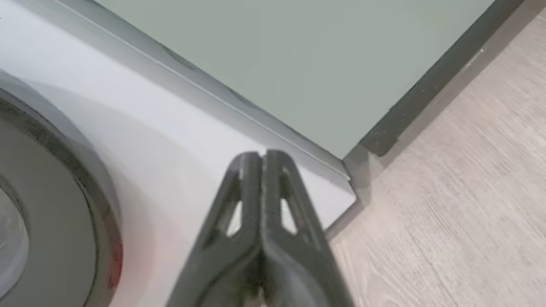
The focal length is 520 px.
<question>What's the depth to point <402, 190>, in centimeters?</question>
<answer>The camera is 68.5cm from point <402, 190>.</answer>
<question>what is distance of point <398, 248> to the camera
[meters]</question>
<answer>That's 0.648m.</answer>
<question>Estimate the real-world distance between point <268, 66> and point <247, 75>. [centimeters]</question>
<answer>Roughly 2.5cm in a straight line.</answer>
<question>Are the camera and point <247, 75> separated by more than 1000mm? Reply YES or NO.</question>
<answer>NO</answer>
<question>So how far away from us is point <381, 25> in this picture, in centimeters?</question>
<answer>56.1cm, roughly.</answer>
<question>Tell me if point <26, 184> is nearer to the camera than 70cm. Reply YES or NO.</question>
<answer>YES</answer>
